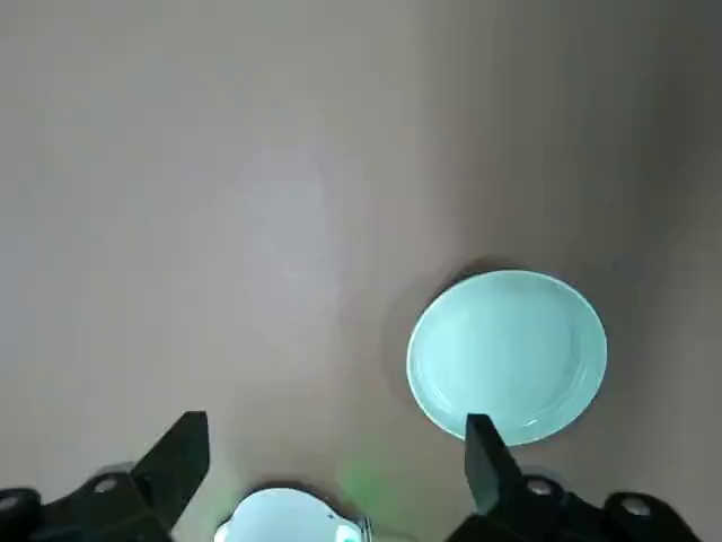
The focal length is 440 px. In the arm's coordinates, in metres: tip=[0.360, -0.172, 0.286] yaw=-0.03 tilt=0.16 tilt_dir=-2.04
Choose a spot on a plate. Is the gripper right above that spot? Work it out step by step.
Plate: pixel (508, 347)
Where the gripper would land: (379, 249)
Offset right in the image ≈ 0.132 m
Offset up in the image ≈ -0.100 m
Image right, in the arm's axes = (cos(yaw), sin(yaw)) = (cos(-0.03), sin(-0.03)) = (1.000, -0.030)
Image up, in the arm's axes = (-sin(yaw), cos(yaw)) = (0.030, 1.000)
Move = offset right · image right + offset up · image up = 0.132 · (1.000, -0.030) + (-0.100) · (0.030, 1.000) = (0.129, -0.104) m
Target = tip + move = (0.360, -0.172) + (0.129, -0.104) = (0.489, -0.276) m
Length of the move = √(0.129² + (-0.104)²) = 0.166 m
Lined up (within 0.02 m)? 0.166 ≥ 0.02, so no
